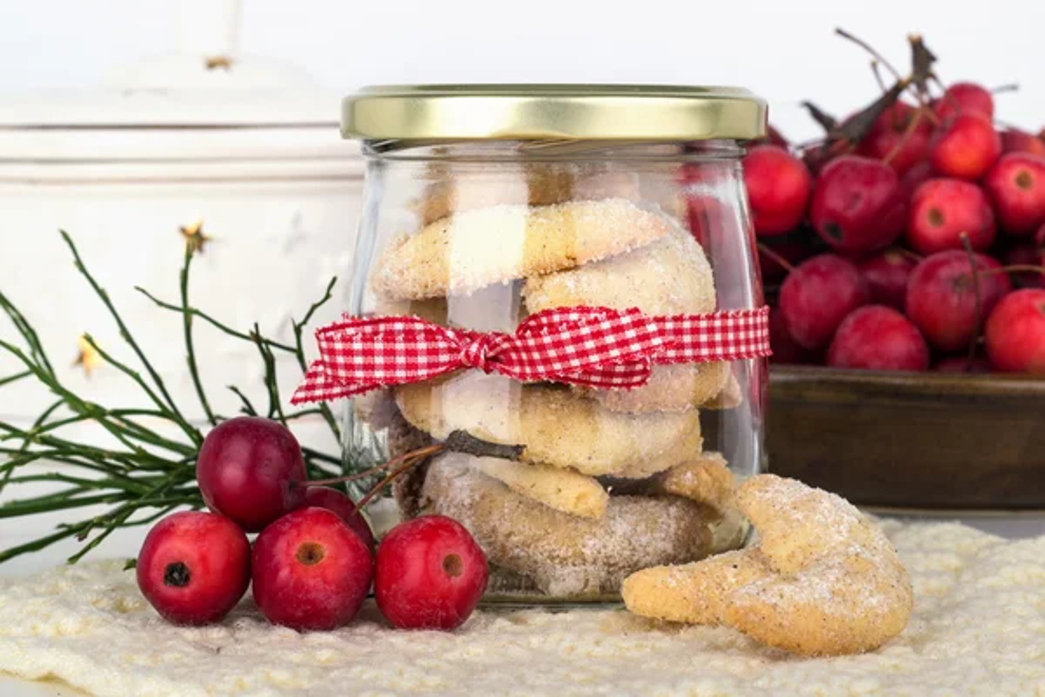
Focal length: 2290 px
Give the depth of the red crab apple near <310, 570> relative to the camera. (Unit: centimetres)
About 44.1 cm.

Estimate depth: the gold metal jar lid. (Unit: centimetres)
About 44.4 cm.

Distance of the crescent cookie near <552, 424> from the lens (centimetres)?
About 44.7 cm.

Next, the distance between the red and white gingham ribbon near <528, 349> and the red crab apple near <310, 570>. (Unit: centimetres)
About 6.0 cm.

Distance of the stack of cookie near <565, 434> from the lens (centimetres)?
About 44.6 cm.

